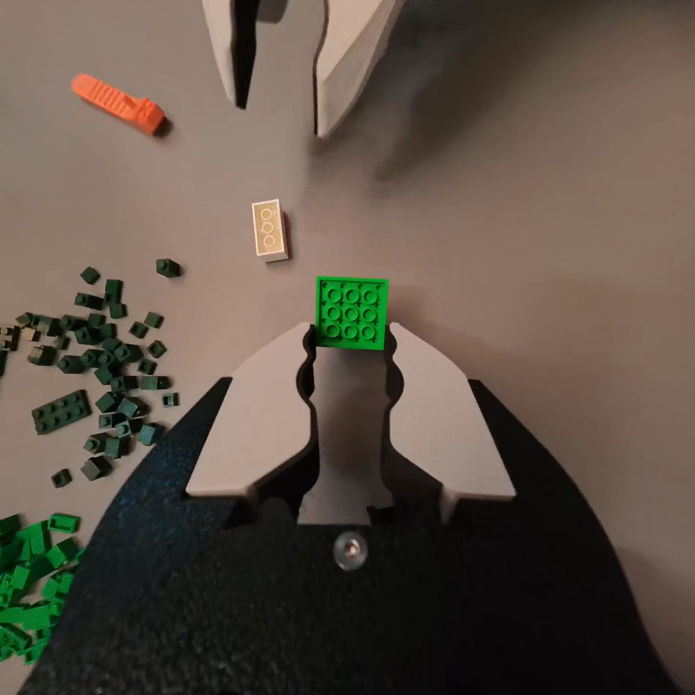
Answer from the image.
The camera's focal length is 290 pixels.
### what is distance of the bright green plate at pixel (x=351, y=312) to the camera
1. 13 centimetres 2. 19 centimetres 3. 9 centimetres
1.

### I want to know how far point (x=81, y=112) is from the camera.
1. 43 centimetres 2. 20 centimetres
2.

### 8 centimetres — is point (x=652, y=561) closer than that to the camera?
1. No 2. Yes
1.

